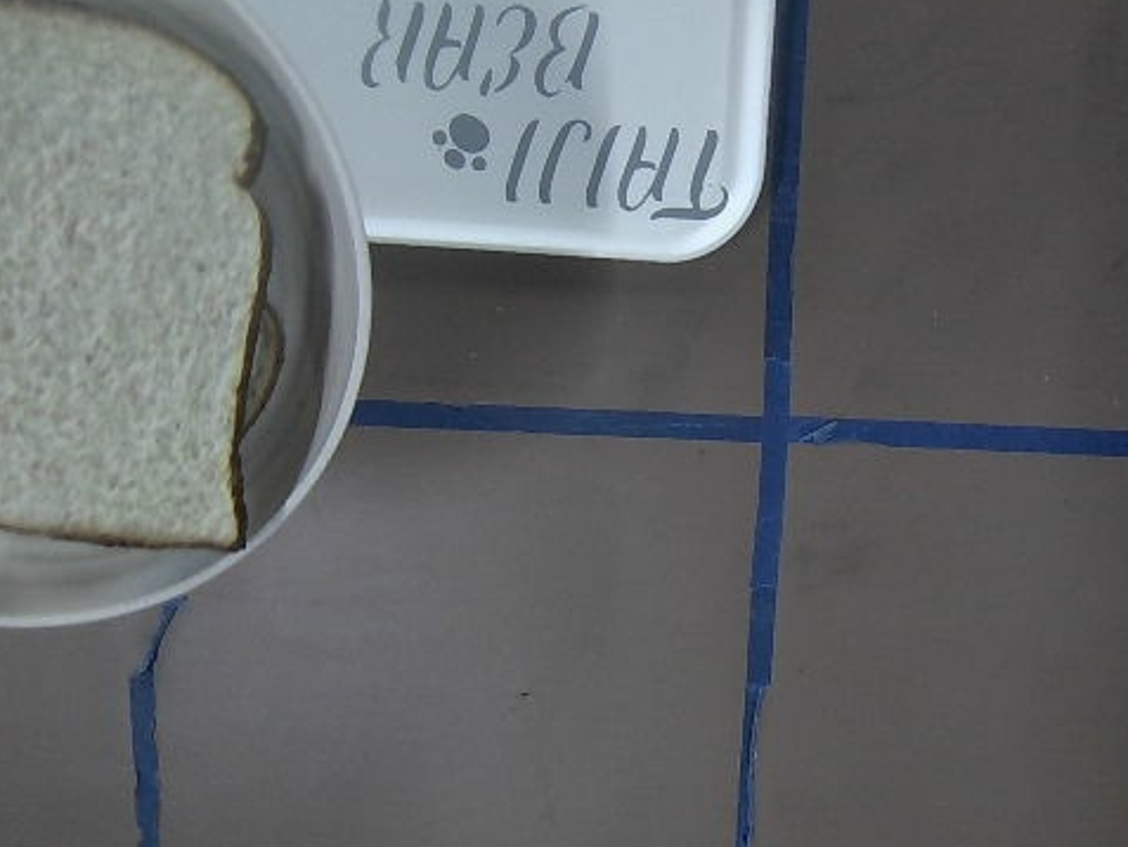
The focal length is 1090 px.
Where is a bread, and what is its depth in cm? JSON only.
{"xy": [107, 242], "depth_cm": 26.1}
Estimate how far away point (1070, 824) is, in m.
0.45
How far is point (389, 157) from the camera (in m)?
0.40
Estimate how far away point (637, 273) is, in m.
0.40
